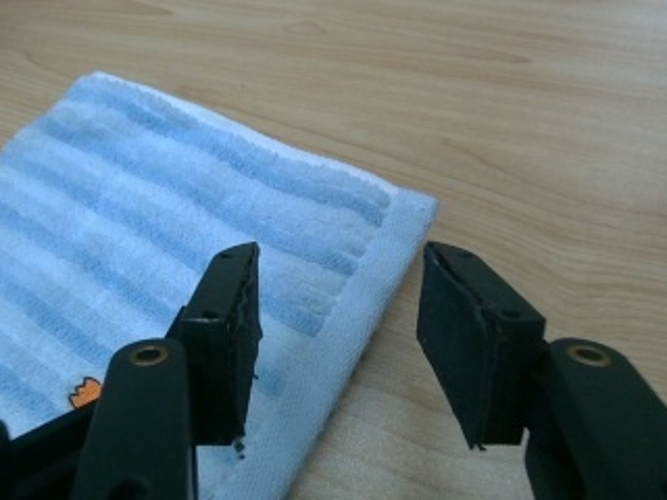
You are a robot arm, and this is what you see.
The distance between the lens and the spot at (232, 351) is 7.2 centimetres.
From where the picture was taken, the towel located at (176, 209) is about 14.1 centimetres away.
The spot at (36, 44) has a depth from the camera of 21.9 centimetres.
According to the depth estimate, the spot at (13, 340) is 11.7 centimetres from the camera.
